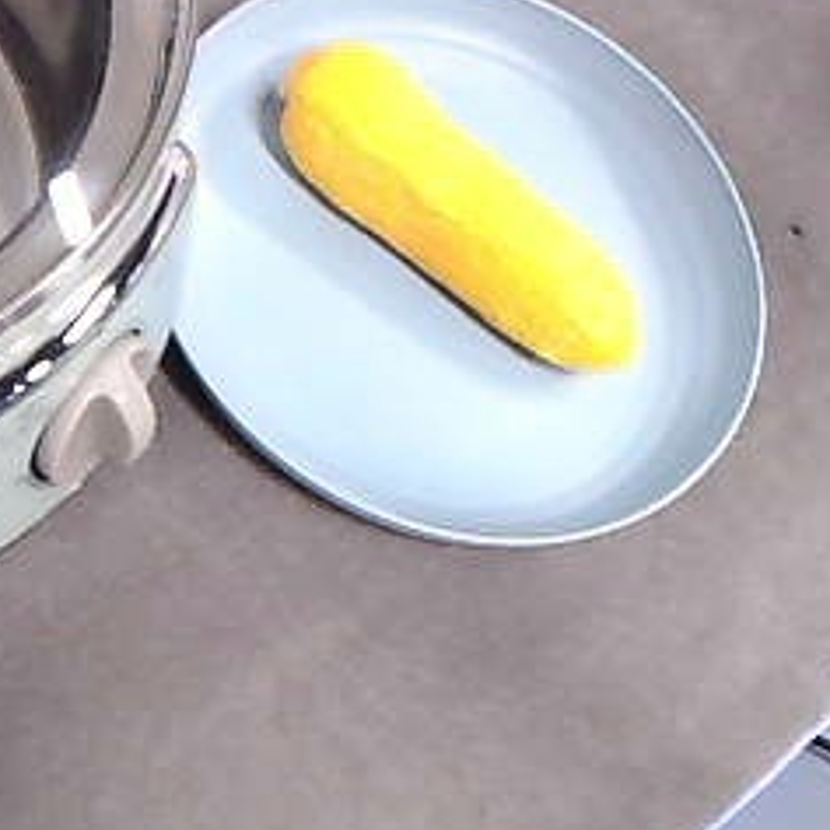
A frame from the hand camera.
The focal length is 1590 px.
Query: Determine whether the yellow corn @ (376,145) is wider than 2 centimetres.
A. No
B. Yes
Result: B
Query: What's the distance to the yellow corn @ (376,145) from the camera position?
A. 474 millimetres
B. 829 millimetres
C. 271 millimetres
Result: A
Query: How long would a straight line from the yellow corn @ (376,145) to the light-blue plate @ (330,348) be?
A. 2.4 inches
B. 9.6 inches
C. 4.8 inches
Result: A
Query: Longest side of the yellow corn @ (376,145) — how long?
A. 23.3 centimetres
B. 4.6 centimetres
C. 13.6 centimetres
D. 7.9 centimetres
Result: C
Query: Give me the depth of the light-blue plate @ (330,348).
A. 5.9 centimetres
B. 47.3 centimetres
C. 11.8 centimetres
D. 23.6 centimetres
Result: B
